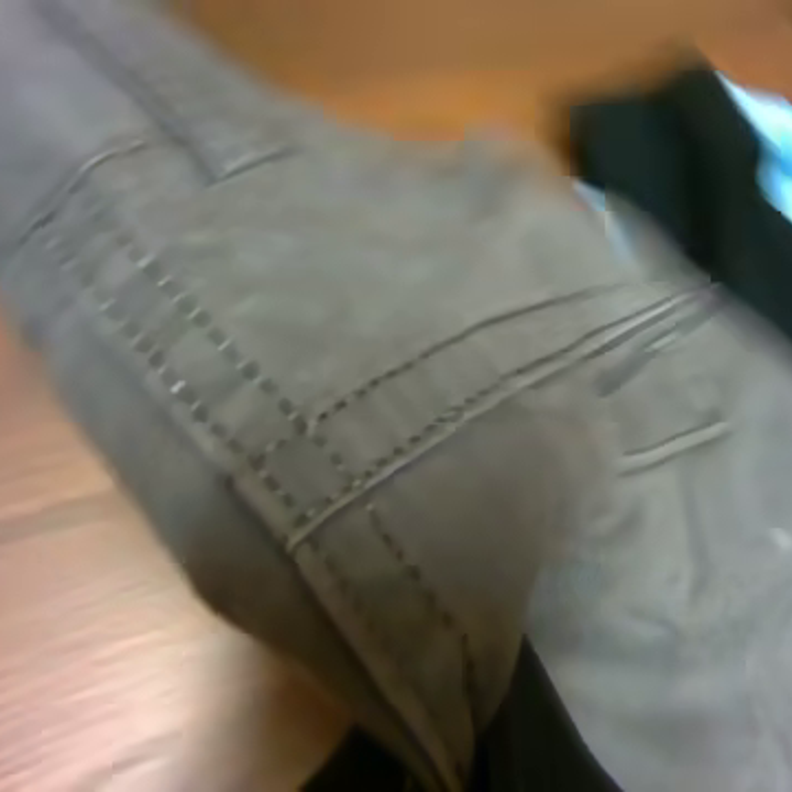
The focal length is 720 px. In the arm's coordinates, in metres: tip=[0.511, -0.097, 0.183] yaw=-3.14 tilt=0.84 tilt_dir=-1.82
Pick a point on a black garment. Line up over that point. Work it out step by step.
Black garment: at (667, 150)
Going straight down, the gripper lands at: (319, 665)
Gap right in the image ≈ 0.147 m
Gap up in the image ≈ 0.239 m
Image right, in the arm's axes = (cos(yaw), sin(yaw)) = (cos(-3.14), sin(-3.14)) = (-1.000, -0.002)
Image up, in the arm's axes = (-sin(yaw), cos(yaw)) = (0.002, -1.000)
Move = gap right · image right + gap up · image up = 0.147 · (-1.000, -0.002) + 0.239 · (0.002, -1.000) = (-0.147, -0.239) m
Target = tip + move = (0.511, -0.097) + (-0.147, -0.239) = (0.364, -0.336) m
Distance to move = √((-0.147)² + (-0.239)²) = 0.281 m
Already lined up (within 0.02 m)? 0.281 ≥ 0.02, so no
